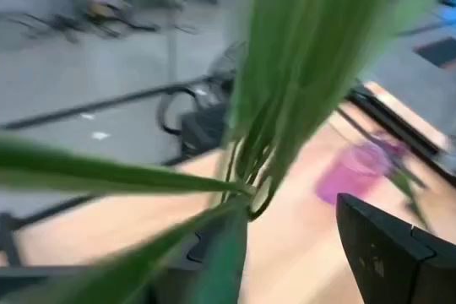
**Question:** A tight bounding box around the pink vase must grow to also include the broad green leaf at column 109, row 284. Which side edge has to be pushed outward, the left or right one?
**Answer:** left

**Question:** If the pink vase gets towed away from the middle of the image, which side goes first, right or left?
**Answer:** right

